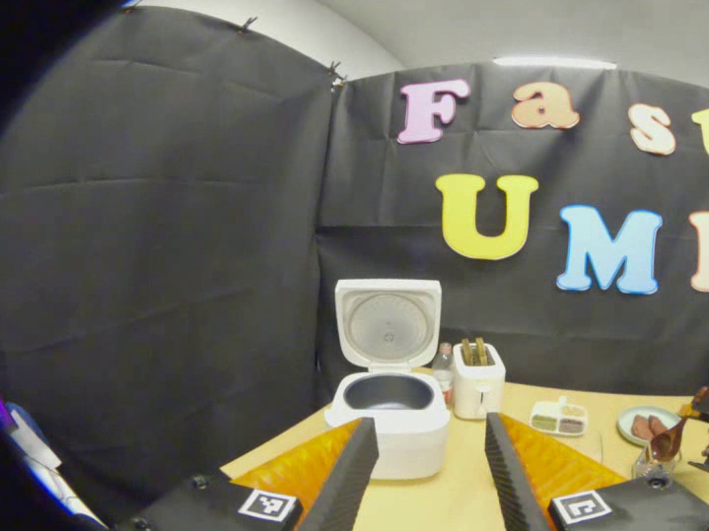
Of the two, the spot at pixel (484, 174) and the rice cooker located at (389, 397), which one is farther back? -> the spot at pixel (484, 174)
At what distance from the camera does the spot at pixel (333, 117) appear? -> roughly 1361 mm
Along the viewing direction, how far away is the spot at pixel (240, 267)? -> roughly 1044 mm
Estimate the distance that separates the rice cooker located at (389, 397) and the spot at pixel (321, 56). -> roughly 2434 mm
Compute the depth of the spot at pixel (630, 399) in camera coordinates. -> roughly 609 mm
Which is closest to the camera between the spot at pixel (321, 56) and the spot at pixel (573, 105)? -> the spot at pixel (573, 105)
